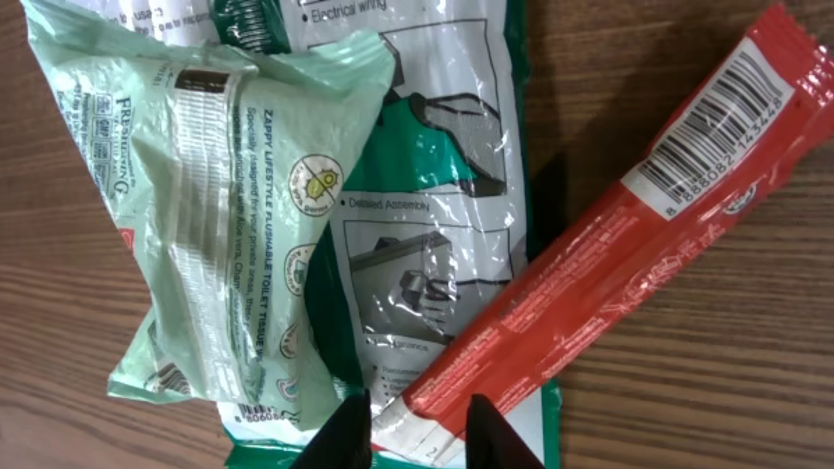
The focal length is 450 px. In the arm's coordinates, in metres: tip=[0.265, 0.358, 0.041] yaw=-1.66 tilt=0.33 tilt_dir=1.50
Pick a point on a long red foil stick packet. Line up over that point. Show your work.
Long red foil stick packet: at (779, 98)
Going straight down, the gripper lands at: (453, 337)
Gap right in the picture: about 0.059 m
Gap up in the picture: about 0.061 m
Picture right, in the arm's axes = (cos(yaw), sin(yaw)) = (cos(-1.66), sin(-1.66)) = (-0.089, -0.996)
Picture up, in the arm's axes = (-sin(yaw), cos(yaw)) = (0.996, -0.089)
Move = gap right * picture right + gap up * picture up = 0.059 * (-0.089, -0.996) + 0.061 * (0.996, -0.089) = (0.056, -0.064) m
Target = tip + move = (0.265, 0.358) + (0.056, -0.064) = (0.321, 0.294) m
Distance to move = sqrt(0.056^2 + (-0.064)^2) = 0.085 m
Lined up already (within 0.02 m)? 0.085 >= 0.02, so no
